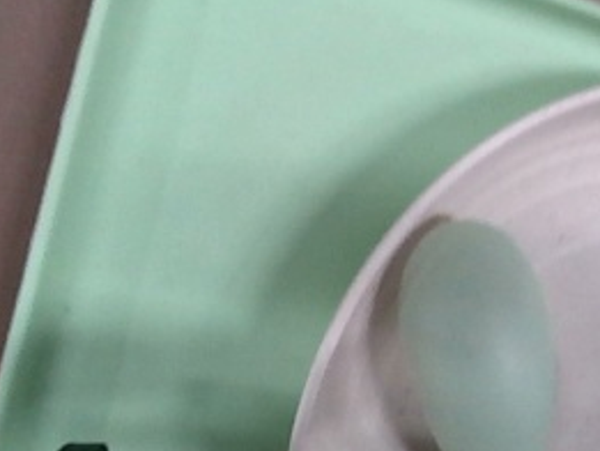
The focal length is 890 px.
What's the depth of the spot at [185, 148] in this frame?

20.3 cm.

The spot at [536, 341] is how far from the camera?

19.2 cm.

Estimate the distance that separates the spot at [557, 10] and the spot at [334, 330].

9.7 cm.

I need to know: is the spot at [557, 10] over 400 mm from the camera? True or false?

False.

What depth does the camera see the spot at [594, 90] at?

19.8 cm.

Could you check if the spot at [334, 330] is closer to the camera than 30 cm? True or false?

True.

